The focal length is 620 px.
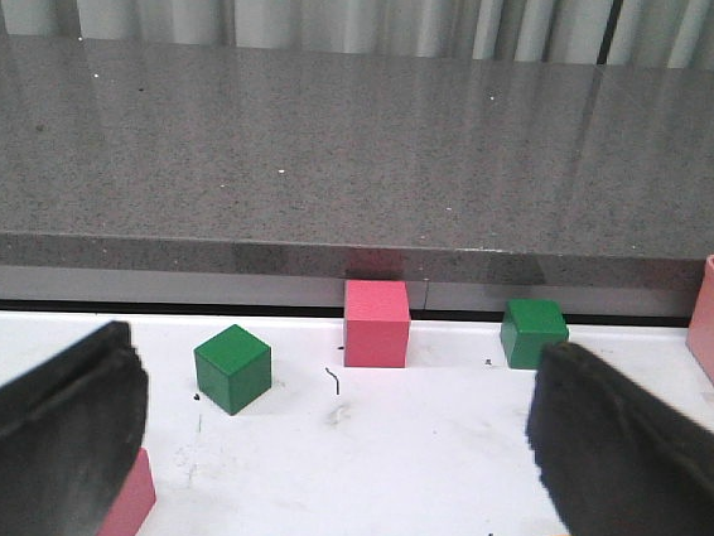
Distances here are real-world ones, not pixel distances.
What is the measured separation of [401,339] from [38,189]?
0.413 meters

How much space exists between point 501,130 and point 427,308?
32.9 cm

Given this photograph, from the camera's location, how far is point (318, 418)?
0.551m

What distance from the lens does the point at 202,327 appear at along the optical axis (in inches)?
25.07

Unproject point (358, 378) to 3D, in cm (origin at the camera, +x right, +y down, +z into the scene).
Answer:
(0.2, 10.4, 59.2)

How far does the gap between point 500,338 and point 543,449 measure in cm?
55.2

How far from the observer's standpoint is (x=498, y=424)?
0.557 meters

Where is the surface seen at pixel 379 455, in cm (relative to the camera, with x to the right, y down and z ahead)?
(1.8, 15.5, 52.3)

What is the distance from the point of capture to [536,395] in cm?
10.9

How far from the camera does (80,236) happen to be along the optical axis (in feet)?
1.942

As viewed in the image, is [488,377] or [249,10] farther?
[249,10]

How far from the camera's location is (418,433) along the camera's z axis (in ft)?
1.786

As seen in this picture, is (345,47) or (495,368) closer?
(495,368)

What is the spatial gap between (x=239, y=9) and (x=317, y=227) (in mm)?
650

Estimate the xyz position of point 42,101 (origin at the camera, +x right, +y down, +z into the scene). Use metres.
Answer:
(-0.434, -0.230, 0.846)

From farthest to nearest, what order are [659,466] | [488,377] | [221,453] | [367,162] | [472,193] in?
[367,162] > [472,193] > [488,377] > [221,453] > [659,466]

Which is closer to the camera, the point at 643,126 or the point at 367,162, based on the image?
the point at 367,162

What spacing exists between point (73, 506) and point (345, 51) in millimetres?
1112

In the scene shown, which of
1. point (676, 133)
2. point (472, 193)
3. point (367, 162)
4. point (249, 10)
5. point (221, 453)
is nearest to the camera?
point (221, 453)

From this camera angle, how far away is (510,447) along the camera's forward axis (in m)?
0.539

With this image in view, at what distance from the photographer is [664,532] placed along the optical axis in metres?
0.078

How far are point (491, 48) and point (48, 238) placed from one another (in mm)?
851

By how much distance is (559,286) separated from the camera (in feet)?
2.090
